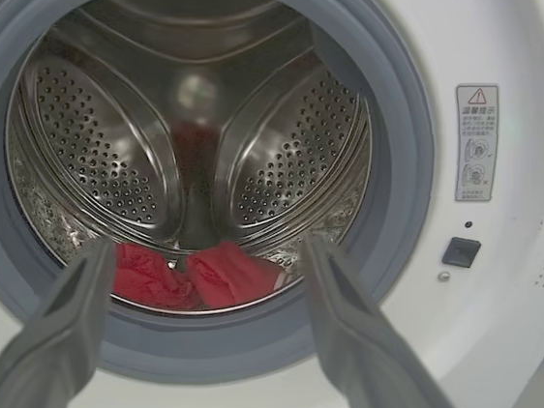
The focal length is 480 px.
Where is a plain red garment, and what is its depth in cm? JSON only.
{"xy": [234, 276], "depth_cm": 57.9}
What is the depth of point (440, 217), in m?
0.348
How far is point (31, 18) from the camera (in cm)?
28.7
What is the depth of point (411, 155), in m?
0.324
